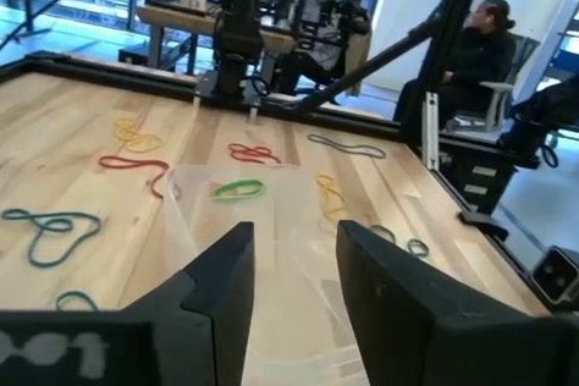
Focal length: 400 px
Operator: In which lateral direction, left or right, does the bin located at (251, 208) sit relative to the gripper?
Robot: left
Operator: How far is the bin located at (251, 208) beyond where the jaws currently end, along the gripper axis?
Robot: 31.2 cm
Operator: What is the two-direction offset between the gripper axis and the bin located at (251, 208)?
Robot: left 2.6 cm, down 13.9 cm
